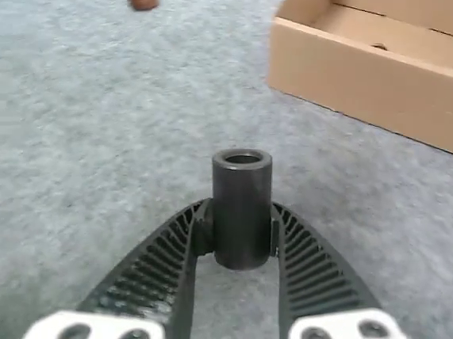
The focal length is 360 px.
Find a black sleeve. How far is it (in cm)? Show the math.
Pixel: (242, 208)
Endpoints: (241, 269), (242, 149)
Size in the image = √((242 - 241)² + (269 - 149)²) = 120 px
Actual size ≈ 4.3 cm
Depth = focal length · actual size / size in the image = 360 · 4.3 / 120 = 12.9 cm
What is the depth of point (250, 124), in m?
0.300
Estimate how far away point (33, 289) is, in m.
0.206
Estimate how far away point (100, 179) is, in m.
0.256
